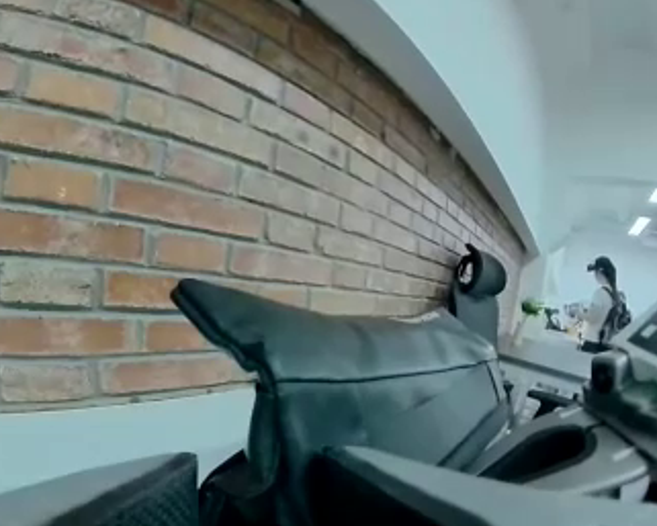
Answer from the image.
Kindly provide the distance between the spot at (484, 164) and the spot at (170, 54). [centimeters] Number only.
102.0

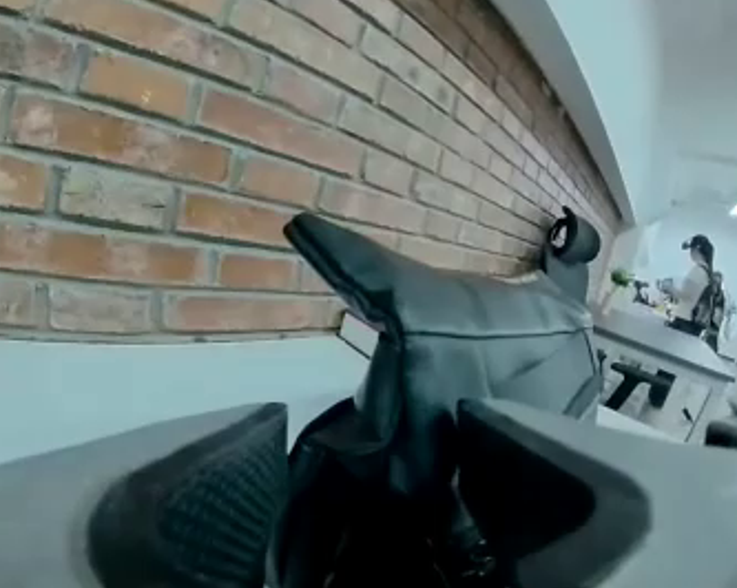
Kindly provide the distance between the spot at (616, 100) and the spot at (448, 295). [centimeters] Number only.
118.9

